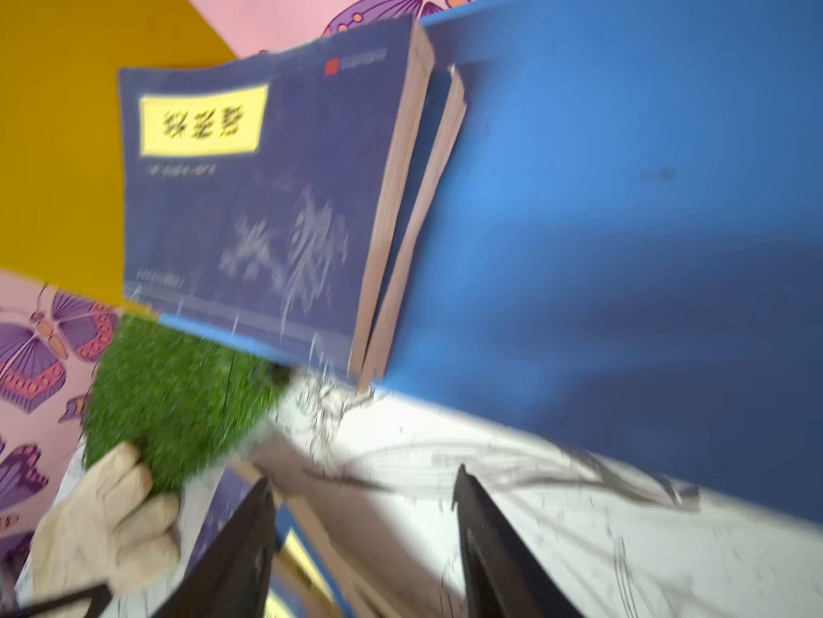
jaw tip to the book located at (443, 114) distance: 0.14 metres
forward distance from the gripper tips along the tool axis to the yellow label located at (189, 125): 0.16 metres
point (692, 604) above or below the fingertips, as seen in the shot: below
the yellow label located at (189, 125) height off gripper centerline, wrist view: 0.08 metres up
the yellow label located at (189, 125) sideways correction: 0.09 metres to the left
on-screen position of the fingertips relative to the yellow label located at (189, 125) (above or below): below
